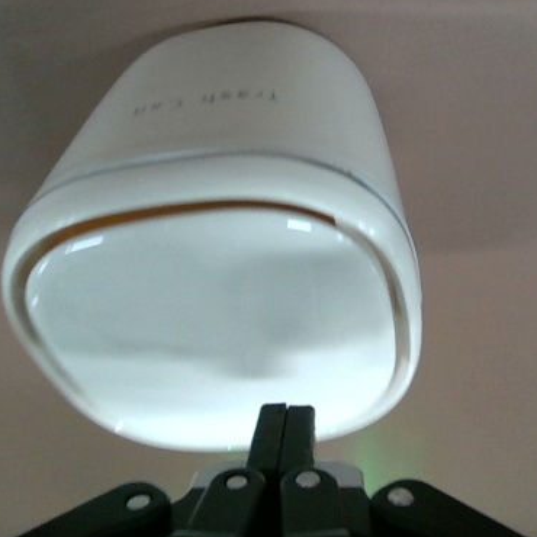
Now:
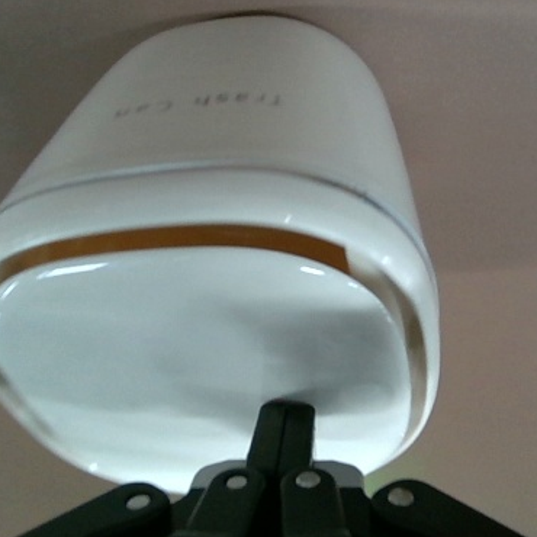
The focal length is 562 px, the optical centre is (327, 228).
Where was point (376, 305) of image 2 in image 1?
[362, 265]
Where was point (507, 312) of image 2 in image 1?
[494, 291]
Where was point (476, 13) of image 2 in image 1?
[452, 14]
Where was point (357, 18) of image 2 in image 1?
[344, 20]
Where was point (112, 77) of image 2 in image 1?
[126, 80]
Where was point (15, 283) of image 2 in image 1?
[55, 257]
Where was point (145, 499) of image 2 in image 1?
on the gripper
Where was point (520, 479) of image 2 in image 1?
[515, 454]
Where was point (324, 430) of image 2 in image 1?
[321, 384]
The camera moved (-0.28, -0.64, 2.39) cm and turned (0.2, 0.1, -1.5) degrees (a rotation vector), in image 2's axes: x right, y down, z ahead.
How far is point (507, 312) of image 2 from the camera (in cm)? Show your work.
In image 1: (494, 291)
Lens distortion: small
Corrected for the turn = (494, 291) rotated by (-0.2, -0.1, 1.5) degrees = (491, 297)
Shift in x = 491 - 507 = -16 px
Pixels from centre = 491 - 327 = 164 px
Depth = (focal length * move right - pixels from centre * move ahead) / shift = (562 * (-0.28) - 164 * 2.39) / (-16) = (-157.36 - 391.96) / (-16) = -549.32 / (-16) = 34.3 cm
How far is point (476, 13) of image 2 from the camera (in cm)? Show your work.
In image 1: (452, 14)
Lens distortion: small
Corrected for the turn = (452, 14) rotated by (-0.2, -0.1, 1.5) degrees = (456, 20)
Shift in x = 456 - 476 = -20 px
Pixels from centre = 456 - 327 = 129 px
Depth = (focal length * move right - pixels from centre * move ahead) / shift = (562 * (-0.28) - 129 * 2.39) / (-20) = (-157.36 - 308.31) / (-20) = -465.67 / (-20) = 23.3 cm
